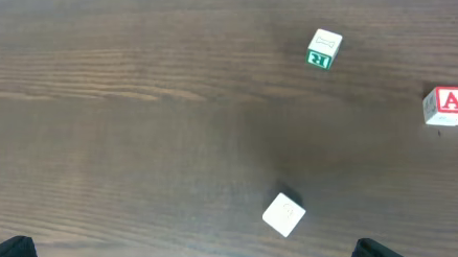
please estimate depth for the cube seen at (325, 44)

386 mm

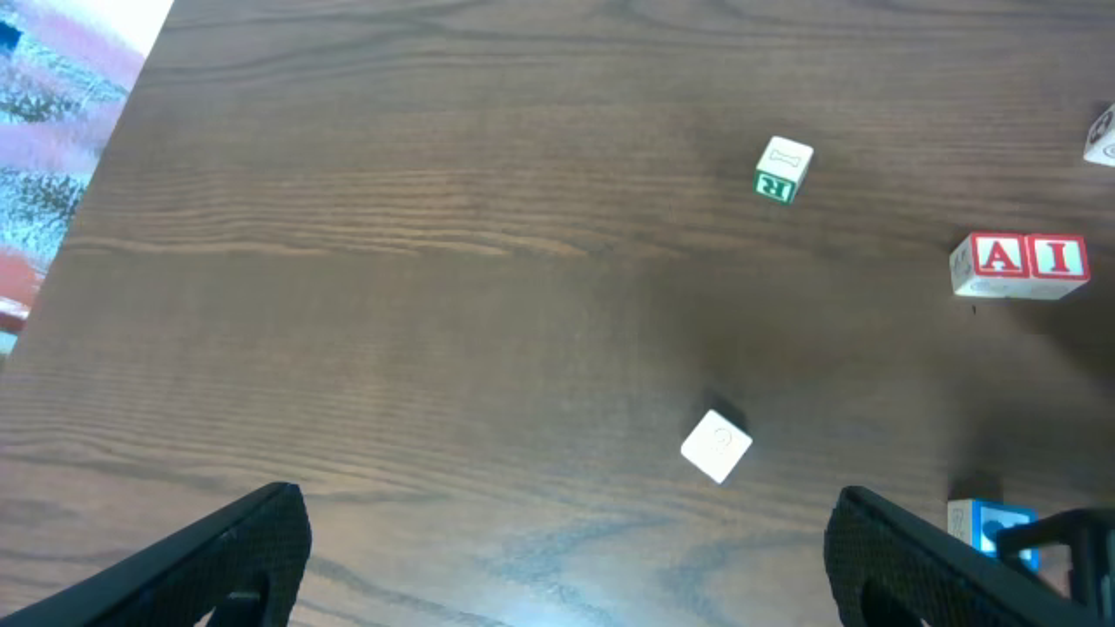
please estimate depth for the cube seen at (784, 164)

386 mm

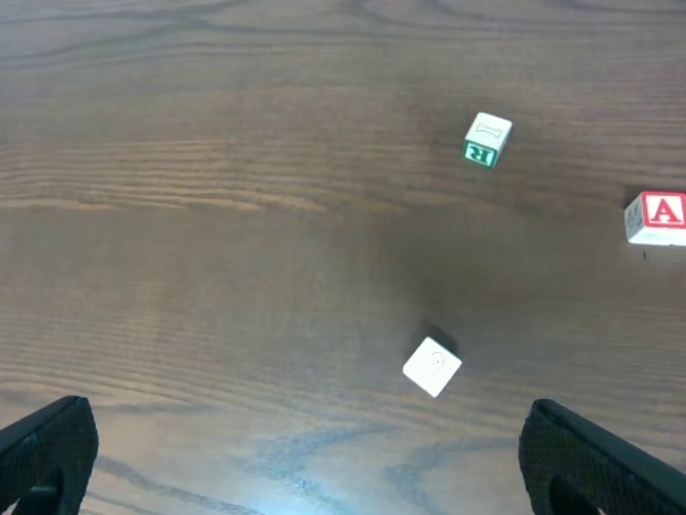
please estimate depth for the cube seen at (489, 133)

386 mm

